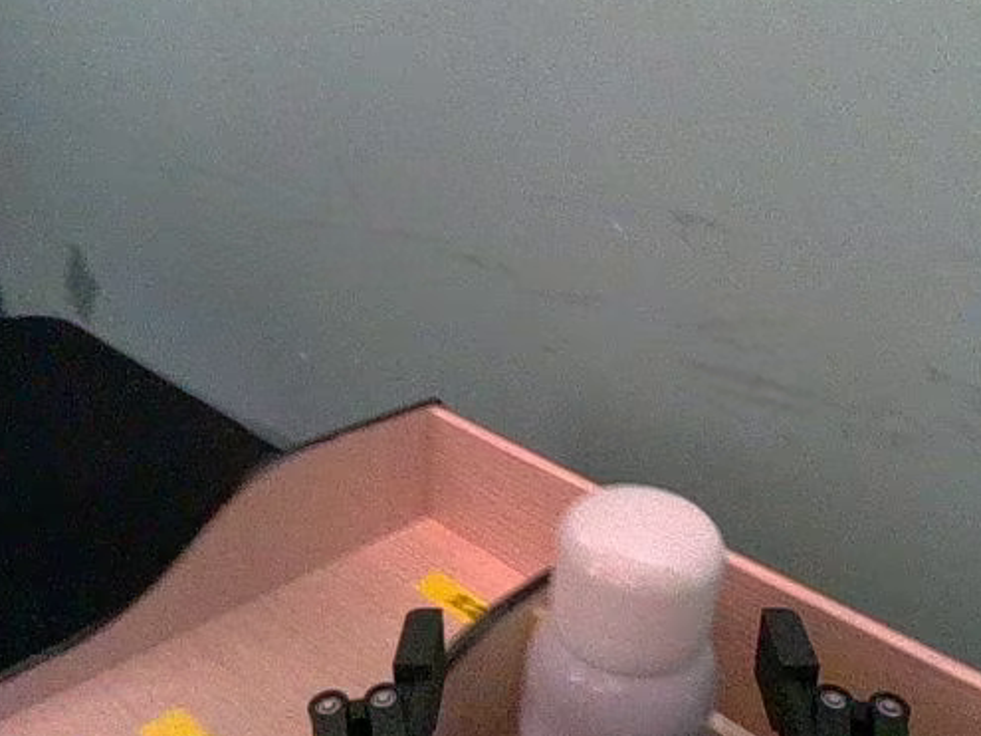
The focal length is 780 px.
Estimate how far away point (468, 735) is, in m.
0.229
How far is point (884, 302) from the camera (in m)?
0.280
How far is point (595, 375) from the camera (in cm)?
37.3
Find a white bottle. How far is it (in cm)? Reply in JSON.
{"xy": [621, 663], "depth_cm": 15.9}
